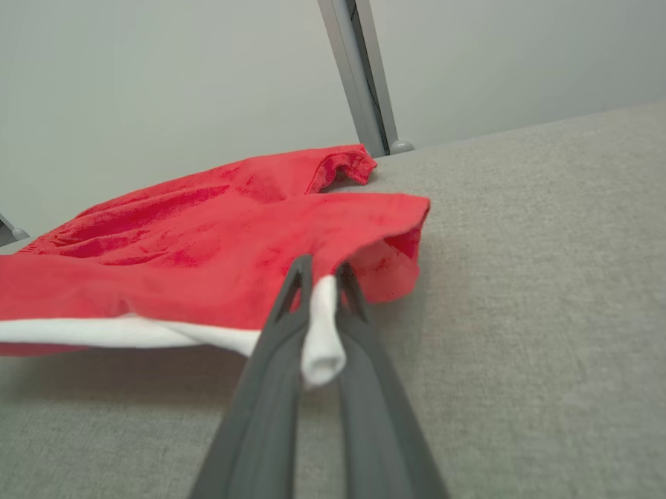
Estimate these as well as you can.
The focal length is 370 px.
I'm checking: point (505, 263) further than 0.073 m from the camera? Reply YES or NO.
YES
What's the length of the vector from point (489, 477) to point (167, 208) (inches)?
10.8 in
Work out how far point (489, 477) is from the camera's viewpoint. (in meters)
0.114 m
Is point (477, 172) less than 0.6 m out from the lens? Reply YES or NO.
YES
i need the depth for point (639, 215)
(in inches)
7.0 in
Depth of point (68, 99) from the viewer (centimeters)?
64.0 cm
